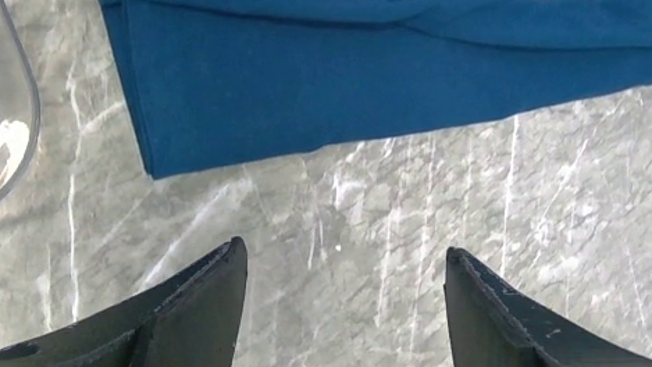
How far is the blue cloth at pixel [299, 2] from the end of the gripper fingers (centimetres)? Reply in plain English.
Straight-line range from the fingertips to the blue cloth at pixel [299, 2]: 20.4 cm.
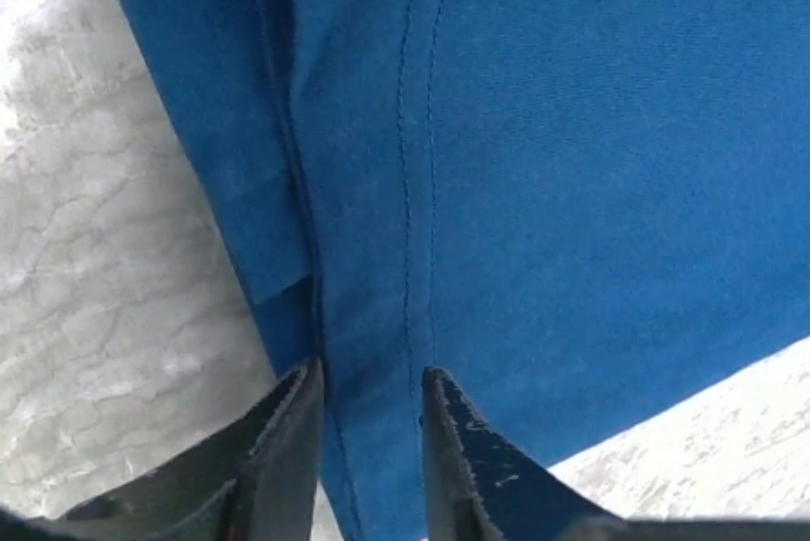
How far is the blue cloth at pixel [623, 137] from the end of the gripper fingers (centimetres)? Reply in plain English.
Straight-line range from the fingertips to the blue cloth at pixel [623, 137]: 8.0 cm.
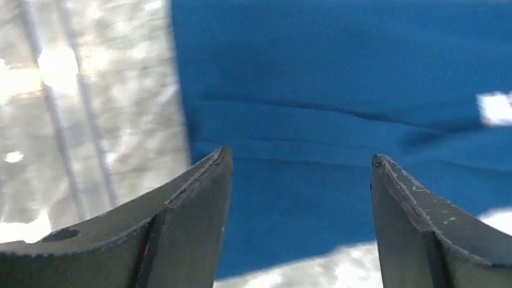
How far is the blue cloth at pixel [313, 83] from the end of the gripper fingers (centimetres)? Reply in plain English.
Straight-line range from the fingertips to the blue cloth at pixel [313, 83]: 15.9 cm.
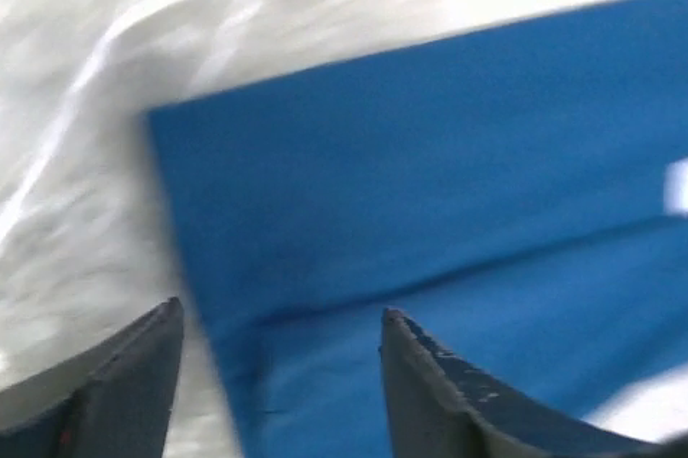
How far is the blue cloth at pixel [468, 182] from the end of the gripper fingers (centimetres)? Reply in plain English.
Straight-line range from the fingertips to the blue cloth at pixel [468, 182]: 11.5 cm.
